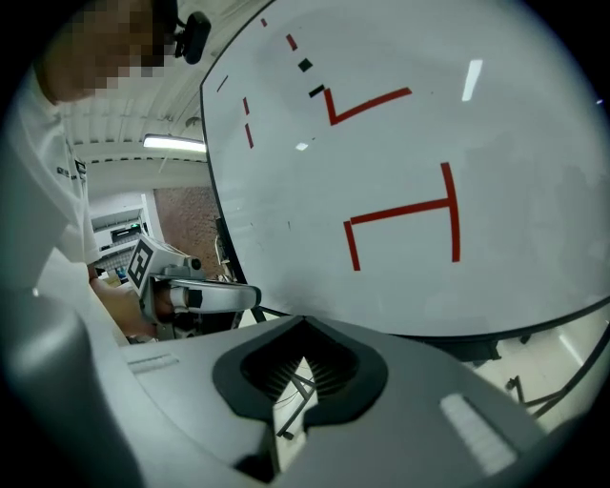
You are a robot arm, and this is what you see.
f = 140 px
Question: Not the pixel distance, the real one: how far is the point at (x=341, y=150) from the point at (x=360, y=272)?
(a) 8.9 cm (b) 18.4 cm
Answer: (b) 18.4 cm

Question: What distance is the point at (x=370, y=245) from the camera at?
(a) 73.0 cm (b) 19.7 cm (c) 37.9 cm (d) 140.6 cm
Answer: (b) 19.7 cm

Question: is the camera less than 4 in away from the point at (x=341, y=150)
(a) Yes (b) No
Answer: (b) No

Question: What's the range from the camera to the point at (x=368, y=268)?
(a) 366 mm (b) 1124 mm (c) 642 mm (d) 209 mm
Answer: (d) 209 mm

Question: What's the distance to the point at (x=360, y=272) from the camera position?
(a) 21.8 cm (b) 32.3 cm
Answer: (a) 21.8 cm

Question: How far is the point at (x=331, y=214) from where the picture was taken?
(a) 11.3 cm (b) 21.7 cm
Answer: (b) 21.7 cm

